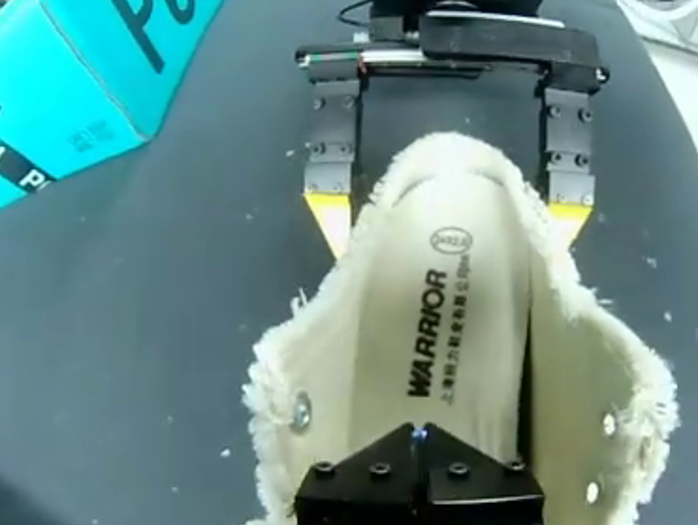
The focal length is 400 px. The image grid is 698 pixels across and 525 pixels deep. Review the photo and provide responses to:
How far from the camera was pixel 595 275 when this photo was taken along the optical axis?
172 mm

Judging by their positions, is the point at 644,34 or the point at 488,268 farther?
the point at 644,34

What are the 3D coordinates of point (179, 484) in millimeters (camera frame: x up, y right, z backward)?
(-112, -94, -172)

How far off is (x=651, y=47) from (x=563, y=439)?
75.97 inches

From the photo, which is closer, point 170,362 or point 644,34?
point 170,362

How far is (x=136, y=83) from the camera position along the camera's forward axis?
0.799 feet

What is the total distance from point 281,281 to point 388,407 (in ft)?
0.312

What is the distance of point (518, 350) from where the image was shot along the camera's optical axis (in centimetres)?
13.1

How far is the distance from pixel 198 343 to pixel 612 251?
224mm

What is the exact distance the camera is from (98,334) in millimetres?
216

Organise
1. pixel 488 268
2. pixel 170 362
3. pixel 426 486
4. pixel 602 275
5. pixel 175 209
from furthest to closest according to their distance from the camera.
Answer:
pixel 175 209 → pixel 170 362 → pixel 602 275 → pixel 488 268 → pixel 426 486

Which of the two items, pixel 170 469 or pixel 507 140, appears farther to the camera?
pixel 507 140

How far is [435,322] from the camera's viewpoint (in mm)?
144

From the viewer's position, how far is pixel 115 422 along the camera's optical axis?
192 mm

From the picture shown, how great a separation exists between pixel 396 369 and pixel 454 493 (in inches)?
2.68

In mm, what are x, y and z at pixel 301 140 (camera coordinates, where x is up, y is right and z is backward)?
(75, -31, -237)

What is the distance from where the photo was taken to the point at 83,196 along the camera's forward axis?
0.267 meters

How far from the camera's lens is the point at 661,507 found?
0.119 m

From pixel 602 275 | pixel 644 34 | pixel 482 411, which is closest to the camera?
pixel 482 411

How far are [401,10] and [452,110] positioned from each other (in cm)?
8.8

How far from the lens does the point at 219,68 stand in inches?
11.38

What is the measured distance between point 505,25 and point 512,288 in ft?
0.357

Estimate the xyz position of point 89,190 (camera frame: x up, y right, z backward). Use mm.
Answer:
(59, -212, -267)
